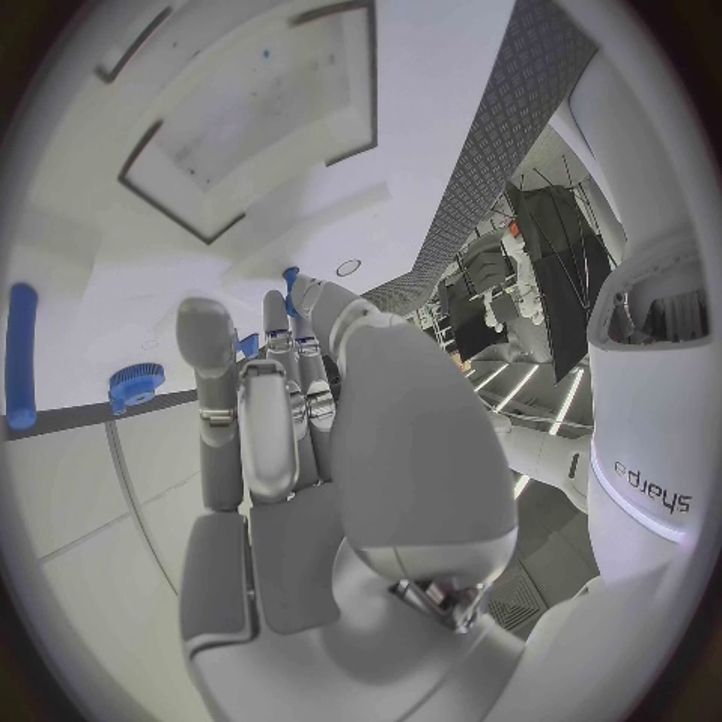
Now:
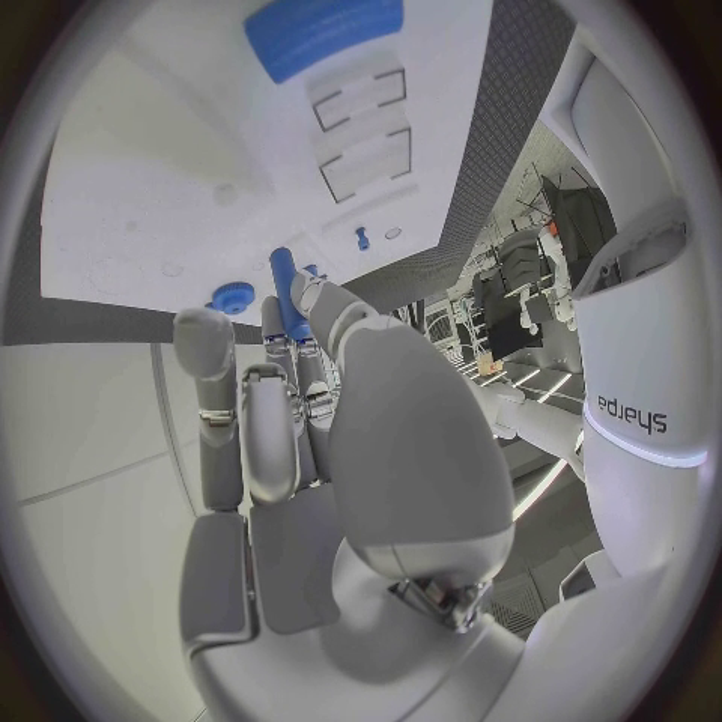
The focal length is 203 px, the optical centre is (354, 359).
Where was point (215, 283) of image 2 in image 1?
[109, 375]
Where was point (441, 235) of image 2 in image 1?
[417, 259]
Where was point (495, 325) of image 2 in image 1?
[461, 327]
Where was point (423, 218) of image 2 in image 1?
[394, 243]
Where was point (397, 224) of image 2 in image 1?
[355, 256]
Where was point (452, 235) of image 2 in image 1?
[429, 257]
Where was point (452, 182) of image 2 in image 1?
[442, 186]
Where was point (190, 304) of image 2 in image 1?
[92, 397]
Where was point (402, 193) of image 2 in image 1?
[360, 206]
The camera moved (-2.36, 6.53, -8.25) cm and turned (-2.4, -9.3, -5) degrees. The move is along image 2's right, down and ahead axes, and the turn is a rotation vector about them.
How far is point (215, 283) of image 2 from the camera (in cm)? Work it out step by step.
Match in image 1: (109, 375)
Lens distortion: too large to triangulate
Depth by eye ≈ 21.6 cm
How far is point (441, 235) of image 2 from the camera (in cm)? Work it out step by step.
Match in image 1: (417, 259)
Lens distortion: too large to triangulate
Depth by eye ≈ 29.4 cm
